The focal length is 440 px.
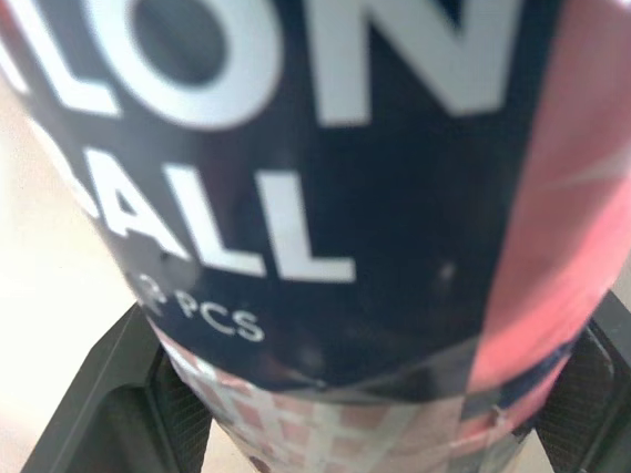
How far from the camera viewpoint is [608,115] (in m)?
0.037

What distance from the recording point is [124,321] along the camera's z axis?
0.224 feet

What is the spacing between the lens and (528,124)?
3.6 cm

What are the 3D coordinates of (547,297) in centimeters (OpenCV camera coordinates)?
(2.7, 0.7, 5.0)

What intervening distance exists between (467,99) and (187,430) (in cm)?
6.2

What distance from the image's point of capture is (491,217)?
40 mm

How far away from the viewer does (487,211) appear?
40 mm

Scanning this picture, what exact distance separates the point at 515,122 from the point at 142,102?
0.032 m

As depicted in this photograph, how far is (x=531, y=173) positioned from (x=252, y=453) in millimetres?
56

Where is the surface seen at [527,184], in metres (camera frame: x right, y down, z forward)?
(0.019, -0.005, 0.039)

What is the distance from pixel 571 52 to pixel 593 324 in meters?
0.044

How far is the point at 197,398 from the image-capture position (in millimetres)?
68

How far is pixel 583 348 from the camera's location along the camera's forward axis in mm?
61

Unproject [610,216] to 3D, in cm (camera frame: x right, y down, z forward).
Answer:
(3.2, -0.2, 4.6)

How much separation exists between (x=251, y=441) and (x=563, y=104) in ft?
0.188

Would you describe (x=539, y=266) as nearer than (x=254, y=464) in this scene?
Yes

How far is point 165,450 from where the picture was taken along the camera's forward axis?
64mm

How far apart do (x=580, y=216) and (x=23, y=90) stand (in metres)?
0.058

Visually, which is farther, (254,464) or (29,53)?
(254,464)

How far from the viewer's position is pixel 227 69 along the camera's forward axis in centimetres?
3.4
